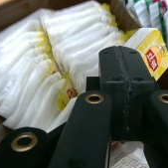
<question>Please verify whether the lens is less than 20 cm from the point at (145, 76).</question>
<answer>yes</answer>
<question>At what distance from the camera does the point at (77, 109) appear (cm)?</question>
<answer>7.4 cm</answer>
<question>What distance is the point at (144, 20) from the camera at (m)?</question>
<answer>0.171 m</answer>
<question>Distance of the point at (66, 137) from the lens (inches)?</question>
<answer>2.4 in</answer>
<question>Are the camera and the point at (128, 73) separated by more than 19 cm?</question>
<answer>no</answer>
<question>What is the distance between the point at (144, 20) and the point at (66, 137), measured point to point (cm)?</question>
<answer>13.9 cm</answer>
